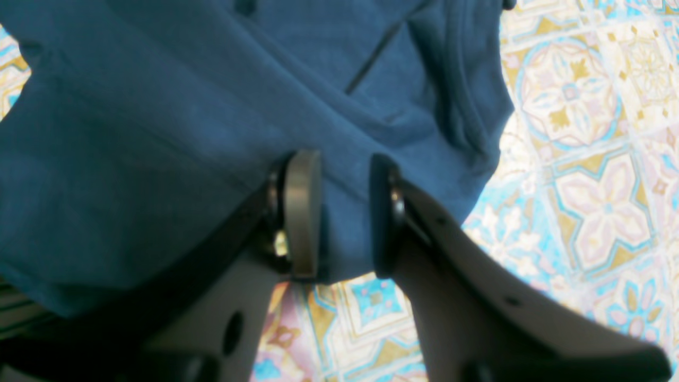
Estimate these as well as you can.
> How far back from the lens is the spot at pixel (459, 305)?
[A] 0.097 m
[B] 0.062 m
[B]
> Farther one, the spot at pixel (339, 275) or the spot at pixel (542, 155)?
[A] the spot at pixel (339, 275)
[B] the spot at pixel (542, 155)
[B]
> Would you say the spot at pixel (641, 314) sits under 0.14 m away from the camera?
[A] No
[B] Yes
[A]
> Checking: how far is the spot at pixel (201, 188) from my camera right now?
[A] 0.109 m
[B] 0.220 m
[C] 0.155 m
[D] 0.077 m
[C]
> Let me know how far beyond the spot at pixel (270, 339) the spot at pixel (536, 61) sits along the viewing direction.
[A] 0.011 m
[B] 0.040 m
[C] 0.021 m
[B]
